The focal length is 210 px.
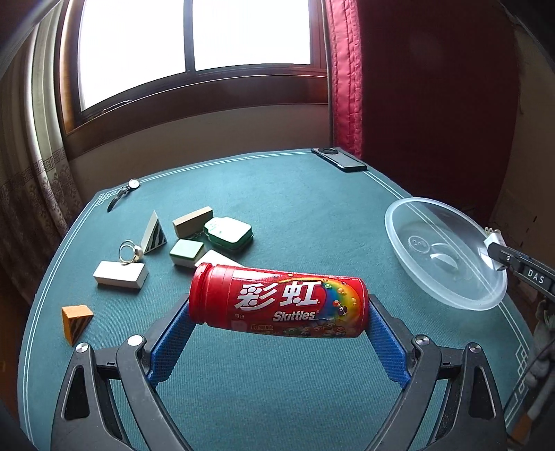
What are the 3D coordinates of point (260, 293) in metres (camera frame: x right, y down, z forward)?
(-0.008, 0.027, 0.096)

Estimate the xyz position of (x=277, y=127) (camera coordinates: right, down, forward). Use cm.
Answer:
(-0.1, -37.3, 67.8)

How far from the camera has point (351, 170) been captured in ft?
1.543

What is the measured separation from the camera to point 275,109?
2.101ft

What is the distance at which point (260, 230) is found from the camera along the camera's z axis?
300mm

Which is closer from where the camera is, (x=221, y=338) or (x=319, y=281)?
(x=319, y=281)

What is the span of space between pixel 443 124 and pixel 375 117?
0.349 m

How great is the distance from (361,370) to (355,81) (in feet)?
2.052

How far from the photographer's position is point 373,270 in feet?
0.786

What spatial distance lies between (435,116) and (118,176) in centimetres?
115.2

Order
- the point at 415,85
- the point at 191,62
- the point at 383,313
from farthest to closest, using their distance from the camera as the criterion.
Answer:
the point at 191,62, the point at 415,85, the point at 383,313

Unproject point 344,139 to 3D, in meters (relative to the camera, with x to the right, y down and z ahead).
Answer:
(0.208, -0.300, 0.600)

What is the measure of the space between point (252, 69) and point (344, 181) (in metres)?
0.574

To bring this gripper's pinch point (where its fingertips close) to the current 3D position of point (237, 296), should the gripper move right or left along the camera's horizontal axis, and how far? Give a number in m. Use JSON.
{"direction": "left", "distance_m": 0.019}

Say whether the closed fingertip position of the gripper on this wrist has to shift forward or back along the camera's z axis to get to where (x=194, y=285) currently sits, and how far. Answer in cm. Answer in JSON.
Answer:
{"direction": "back", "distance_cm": 3.5}

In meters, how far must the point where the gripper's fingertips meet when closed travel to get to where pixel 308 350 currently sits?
0.085

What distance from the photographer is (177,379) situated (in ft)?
0.469

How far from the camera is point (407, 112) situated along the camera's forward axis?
1.552 feet

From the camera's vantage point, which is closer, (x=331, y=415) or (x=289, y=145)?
(x=331, y=415)

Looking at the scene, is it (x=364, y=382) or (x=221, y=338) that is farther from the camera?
(x=221, y=338)

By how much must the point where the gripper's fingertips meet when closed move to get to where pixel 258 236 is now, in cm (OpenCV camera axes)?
(-2.6, -3.2, 15.9)

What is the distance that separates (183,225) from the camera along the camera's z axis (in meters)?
0.272

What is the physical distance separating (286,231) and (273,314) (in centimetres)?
20.9

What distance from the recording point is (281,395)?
139 mm

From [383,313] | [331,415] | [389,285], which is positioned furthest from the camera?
[389,285]

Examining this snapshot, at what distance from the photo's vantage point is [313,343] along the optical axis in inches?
6.91

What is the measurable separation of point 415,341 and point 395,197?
1.251 ft
